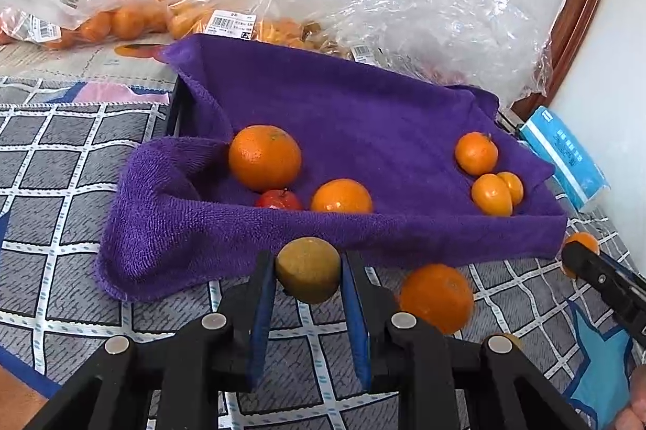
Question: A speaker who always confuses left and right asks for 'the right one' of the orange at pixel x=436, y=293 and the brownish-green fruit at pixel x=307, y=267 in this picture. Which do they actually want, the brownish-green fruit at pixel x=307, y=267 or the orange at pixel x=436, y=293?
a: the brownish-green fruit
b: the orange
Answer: a: the brownish-green fruit

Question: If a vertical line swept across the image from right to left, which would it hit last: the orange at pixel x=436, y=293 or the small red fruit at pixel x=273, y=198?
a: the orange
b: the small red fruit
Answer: b: the small red fruit

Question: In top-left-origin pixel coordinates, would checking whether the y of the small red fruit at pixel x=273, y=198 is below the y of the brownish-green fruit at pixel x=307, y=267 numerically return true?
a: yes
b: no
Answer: a: yes

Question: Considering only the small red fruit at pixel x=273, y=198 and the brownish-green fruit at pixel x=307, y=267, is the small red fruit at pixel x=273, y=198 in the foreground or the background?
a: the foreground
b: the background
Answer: b: the background

